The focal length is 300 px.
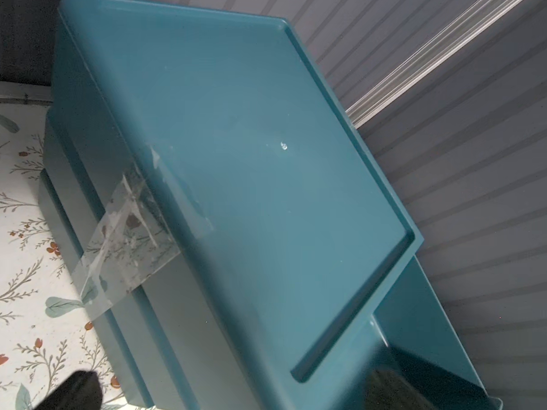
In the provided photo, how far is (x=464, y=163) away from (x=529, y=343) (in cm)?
32.2

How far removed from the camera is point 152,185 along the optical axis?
127 millimetres

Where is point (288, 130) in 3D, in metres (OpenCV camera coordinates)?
(0.008, -0.045, 0.201)

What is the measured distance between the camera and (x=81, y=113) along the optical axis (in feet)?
0.487

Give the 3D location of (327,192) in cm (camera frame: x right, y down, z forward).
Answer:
(3.2, -0.7, 19.9)

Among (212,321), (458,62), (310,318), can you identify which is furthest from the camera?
(458,62)

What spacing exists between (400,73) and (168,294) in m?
0.696

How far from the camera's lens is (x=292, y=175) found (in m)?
0.185

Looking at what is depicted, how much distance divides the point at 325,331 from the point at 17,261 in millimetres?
278

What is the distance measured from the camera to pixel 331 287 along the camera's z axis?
165 millimetres

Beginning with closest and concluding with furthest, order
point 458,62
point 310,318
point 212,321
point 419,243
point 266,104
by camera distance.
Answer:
point 212,321
point 310,318
point 266,104
point 419,243
point 458,62

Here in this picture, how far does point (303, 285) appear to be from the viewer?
0.499 feet

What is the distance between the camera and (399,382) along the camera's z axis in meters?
0.091

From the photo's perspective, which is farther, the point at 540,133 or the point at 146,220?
the point at 540,133

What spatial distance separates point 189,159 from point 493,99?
66.2 centimetres

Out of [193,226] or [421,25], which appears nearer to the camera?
[193,226]

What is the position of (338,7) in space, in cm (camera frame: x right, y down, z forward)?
(8.9, -26.7, 46.2)

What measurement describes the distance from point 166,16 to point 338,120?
14.2 cm

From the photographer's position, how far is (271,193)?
166mm

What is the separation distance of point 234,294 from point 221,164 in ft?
0.200

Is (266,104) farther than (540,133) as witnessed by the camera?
No

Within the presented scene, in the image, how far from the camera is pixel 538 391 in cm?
61.5

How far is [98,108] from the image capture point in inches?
5.33
